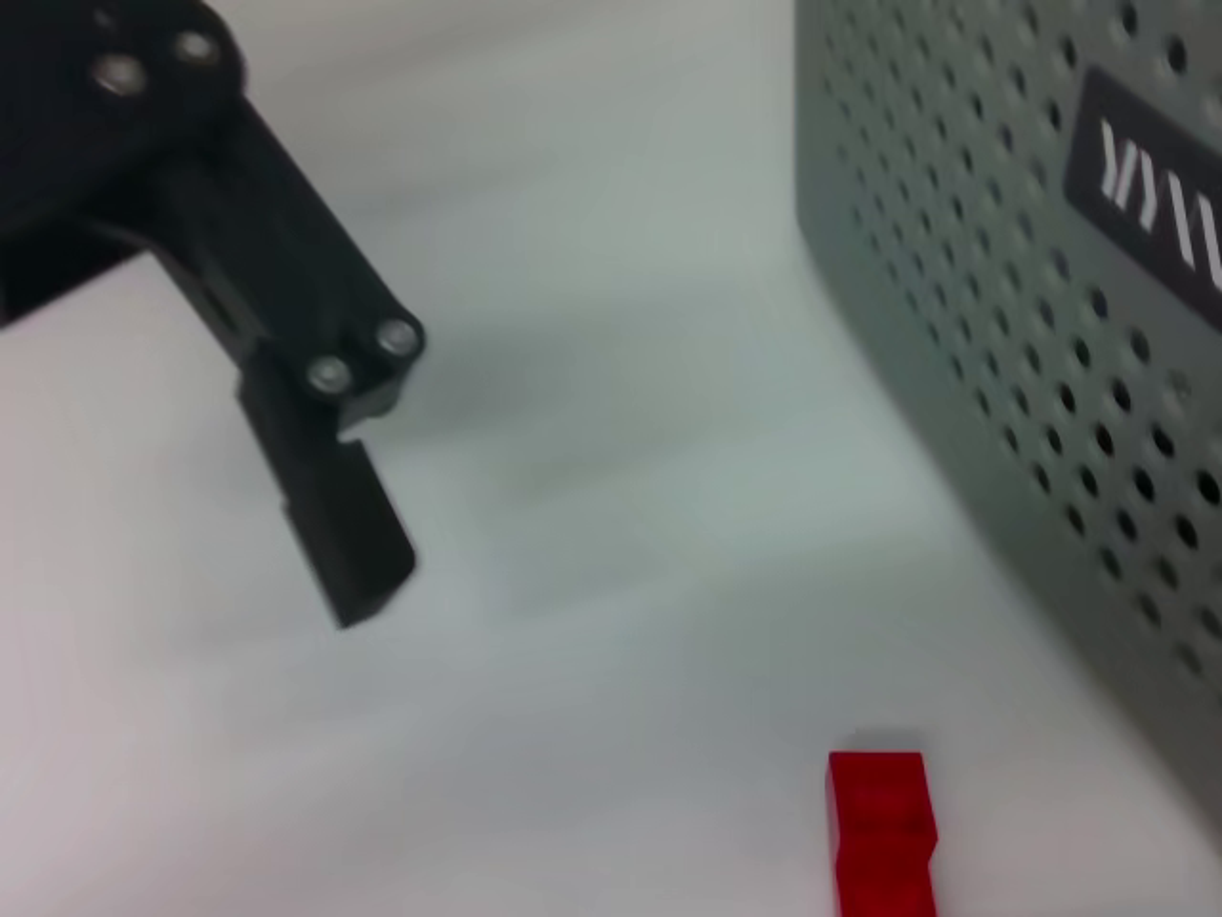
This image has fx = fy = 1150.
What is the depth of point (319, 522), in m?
0.155
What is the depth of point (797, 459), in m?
0.268
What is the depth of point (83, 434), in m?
0.296
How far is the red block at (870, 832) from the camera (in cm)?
19.7
